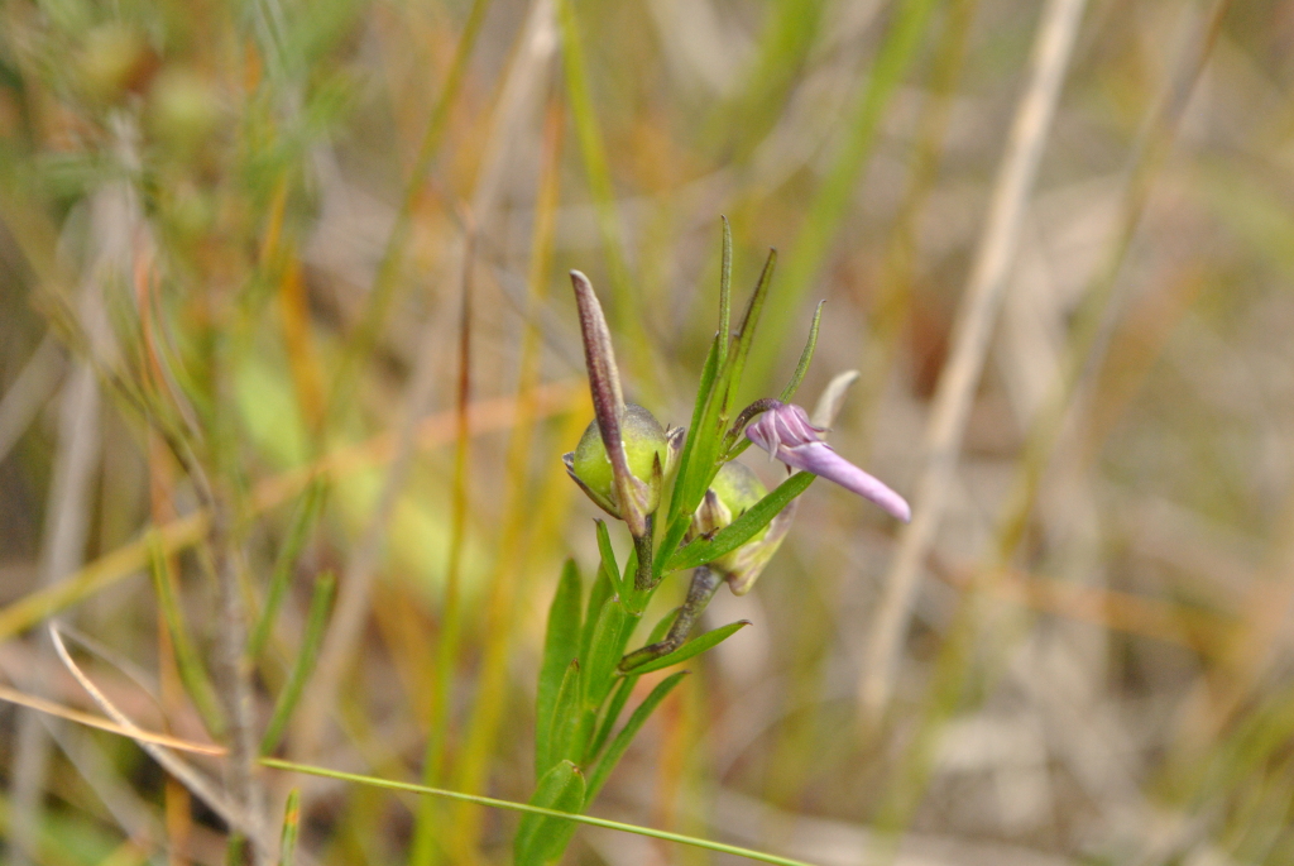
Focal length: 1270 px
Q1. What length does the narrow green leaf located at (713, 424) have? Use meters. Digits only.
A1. 0.019

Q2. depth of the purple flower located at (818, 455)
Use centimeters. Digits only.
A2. 6.7

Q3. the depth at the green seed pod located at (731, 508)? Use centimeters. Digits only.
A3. 7.3

